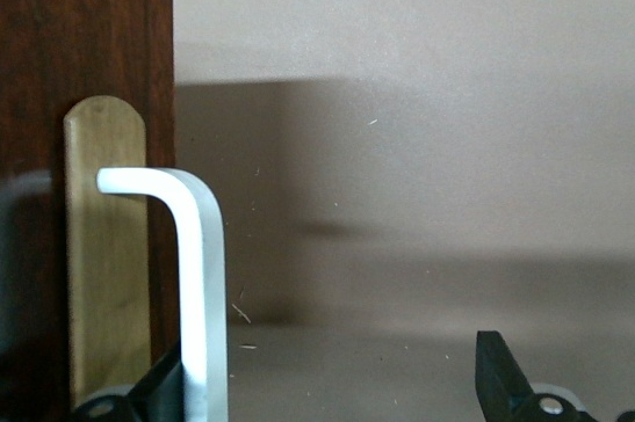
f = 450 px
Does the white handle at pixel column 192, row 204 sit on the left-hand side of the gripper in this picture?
yes
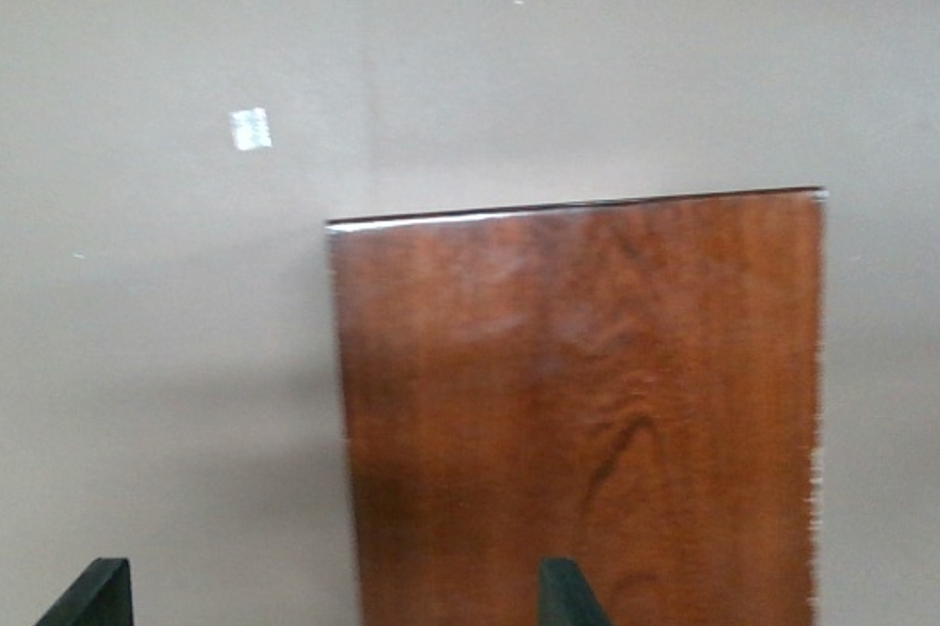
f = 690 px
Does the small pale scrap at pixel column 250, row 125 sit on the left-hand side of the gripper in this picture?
yes
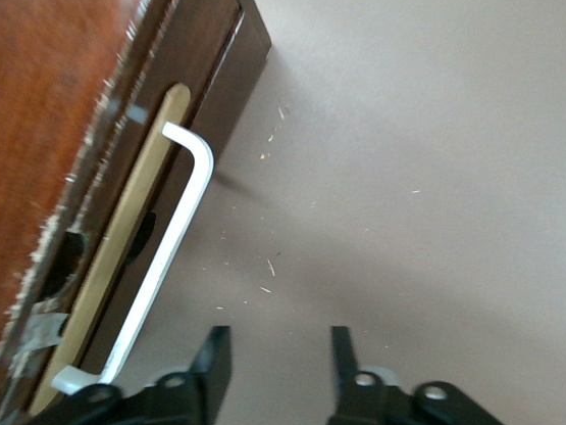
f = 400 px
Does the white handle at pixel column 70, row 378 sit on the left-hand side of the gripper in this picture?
yes
